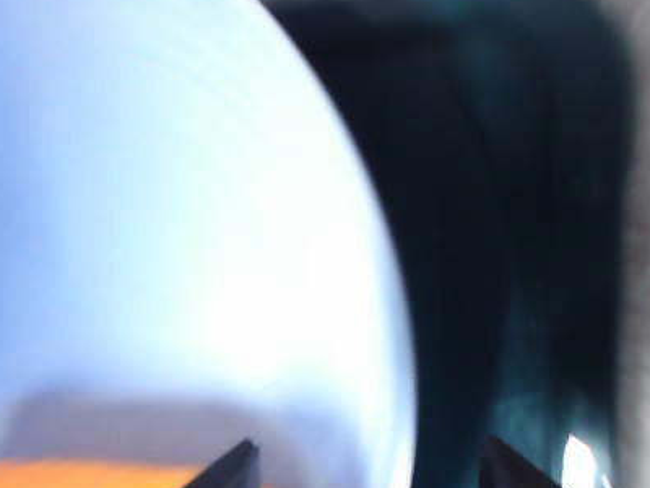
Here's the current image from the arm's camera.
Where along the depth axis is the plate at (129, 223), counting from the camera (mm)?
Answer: 192
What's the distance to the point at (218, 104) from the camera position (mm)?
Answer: 170
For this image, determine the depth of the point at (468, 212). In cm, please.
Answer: 14.8
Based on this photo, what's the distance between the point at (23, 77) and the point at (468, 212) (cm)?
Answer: 12.3
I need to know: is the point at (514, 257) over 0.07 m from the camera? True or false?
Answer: True.
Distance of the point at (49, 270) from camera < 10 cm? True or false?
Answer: False.
